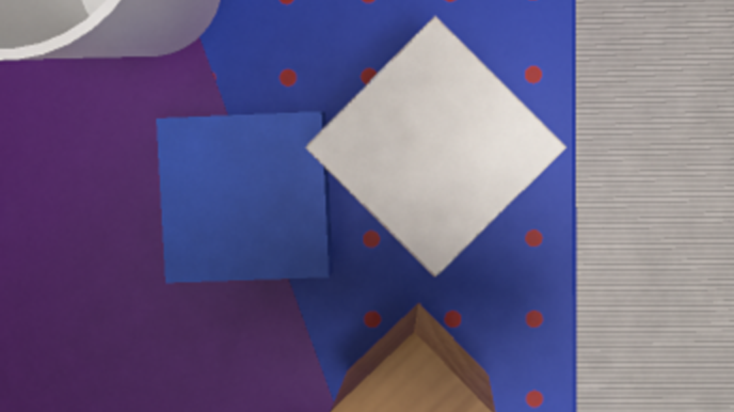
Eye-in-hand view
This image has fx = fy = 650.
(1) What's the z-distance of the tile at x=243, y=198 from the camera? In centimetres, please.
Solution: 26.6 cm
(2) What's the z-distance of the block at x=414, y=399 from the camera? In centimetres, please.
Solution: 23.3 cm
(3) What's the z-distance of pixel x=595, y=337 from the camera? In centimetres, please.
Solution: 111.3 cm
